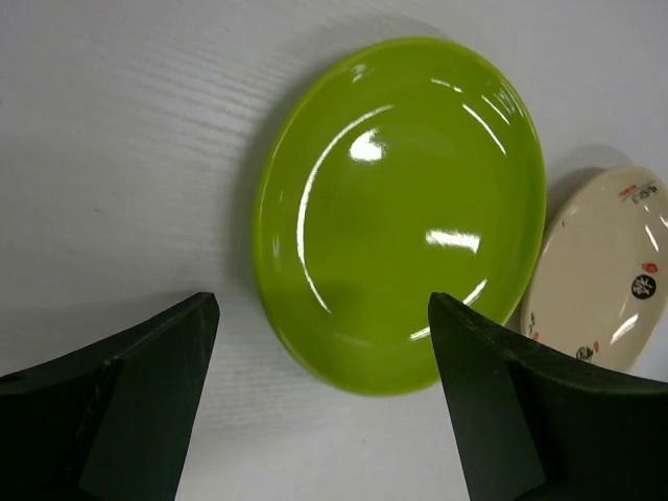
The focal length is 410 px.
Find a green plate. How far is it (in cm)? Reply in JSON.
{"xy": [402, 192], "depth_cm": 17.7}
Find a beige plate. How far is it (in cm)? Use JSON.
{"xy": [595, 302], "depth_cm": 26.6}
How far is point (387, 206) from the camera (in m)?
0.176
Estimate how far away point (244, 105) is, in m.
0.145
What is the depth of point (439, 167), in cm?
18.2
